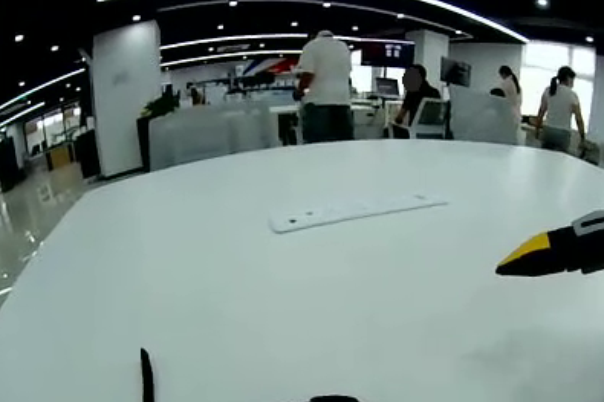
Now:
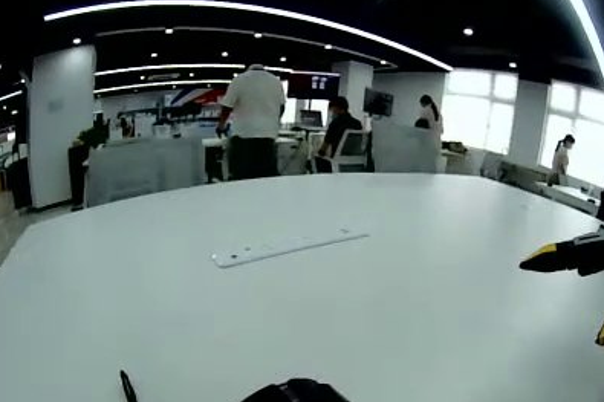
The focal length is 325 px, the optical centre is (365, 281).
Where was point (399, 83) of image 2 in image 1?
[476, 53]
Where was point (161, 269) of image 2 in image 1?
[209, 235]
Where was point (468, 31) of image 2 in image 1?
[542, 1]
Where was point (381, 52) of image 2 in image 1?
[455, 22]
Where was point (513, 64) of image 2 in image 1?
[589, 39]
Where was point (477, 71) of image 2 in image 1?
[554, 44]
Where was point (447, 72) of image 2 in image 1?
[523, 44]
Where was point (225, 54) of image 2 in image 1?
[295, 24]
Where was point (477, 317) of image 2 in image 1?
[563, 309]
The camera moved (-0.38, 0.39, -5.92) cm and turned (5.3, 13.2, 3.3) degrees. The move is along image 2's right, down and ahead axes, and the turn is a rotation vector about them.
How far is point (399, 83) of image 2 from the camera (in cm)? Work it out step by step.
In image 1: (476, 53)
Lens distortion: too large to triangulate
Depth: about 669.1 cm
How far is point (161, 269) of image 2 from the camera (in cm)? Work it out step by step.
In image 1: (209, 235)
Lens distortion: too large to triangulate
Depth: about 41.0 cm
